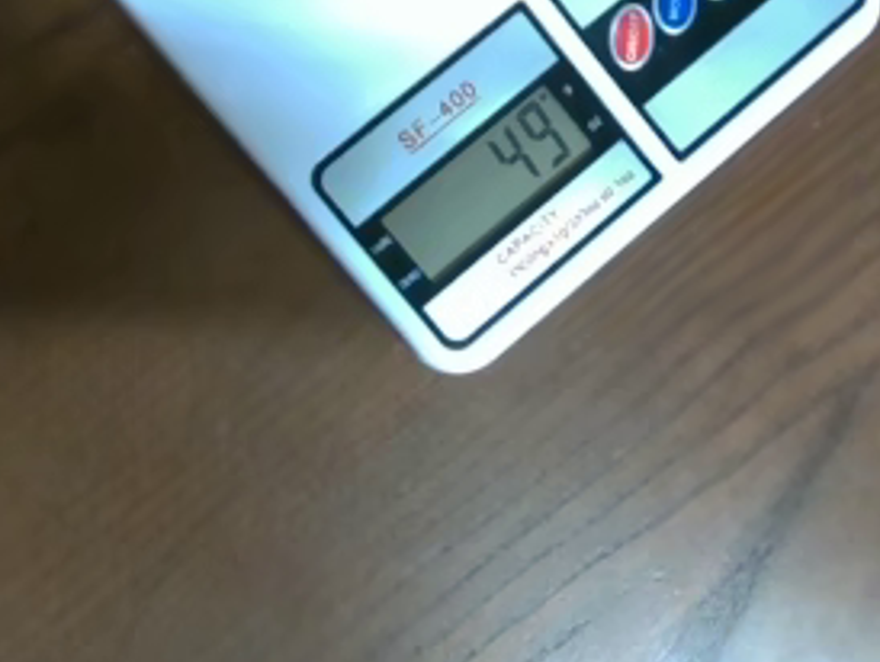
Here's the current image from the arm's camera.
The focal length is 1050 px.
**Question:** width check, the display near 512,165 vs 0.8 cm: is it wider
Write 1 for yes and 0 for no.
**Answer:** 1

**Question:** Estimate the actual length of the display near 512,165. [centimetres]
**Answer:** 5 cm.

**Question:** Depth estimate for the scale, please. [centimetres]
**Answer:** 25 cm.

